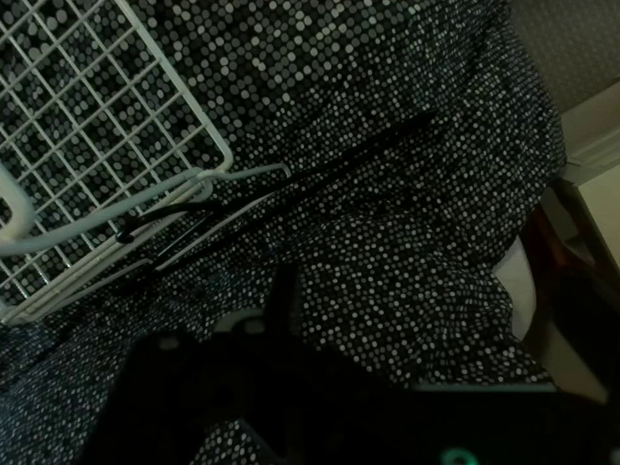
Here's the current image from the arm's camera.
| pixel (x=285, y=175) distance from lens | 0.535 meters |
| range to pixel (x=327, y=106) | 0.490 meters |
| range to pixel (x=261, y=66) | 0.482 meters |
| camera depth of pixel (x=575, y=214) | 0.575 meters |
| pixel (x=617, y=42) vs pixel (x=423, y=358) nearer | Pixel (x=423, y=358) |
| distance camera to pixel (x=338, y=299) | 0.416 meters |
